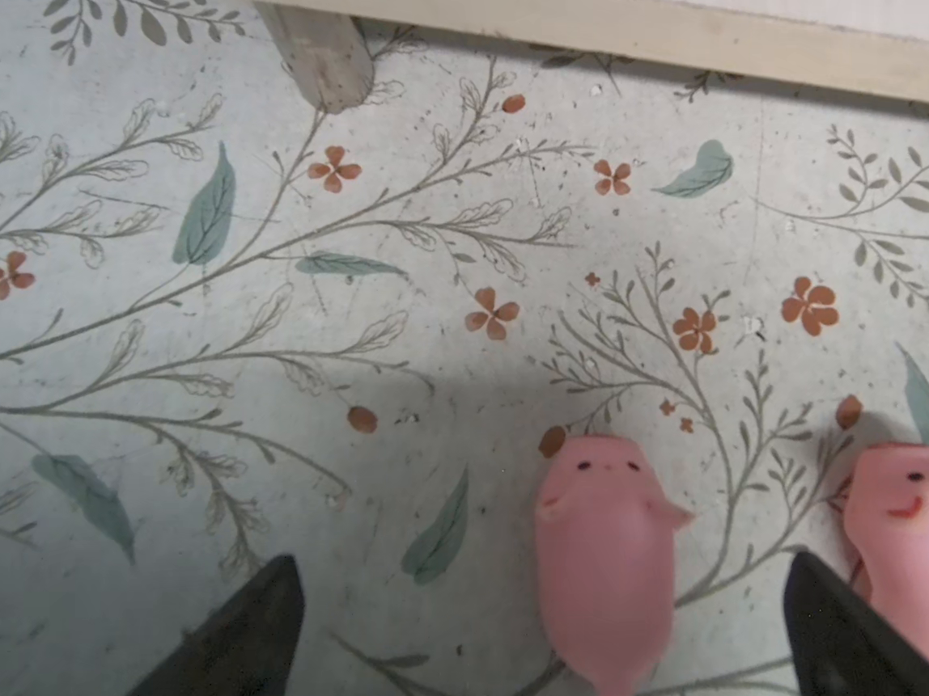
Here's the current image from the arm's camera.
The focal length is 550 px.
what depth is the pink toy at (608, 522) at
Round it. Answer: 11 centimeters
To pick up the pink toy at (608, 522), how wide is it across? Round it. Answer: 3 centimeters
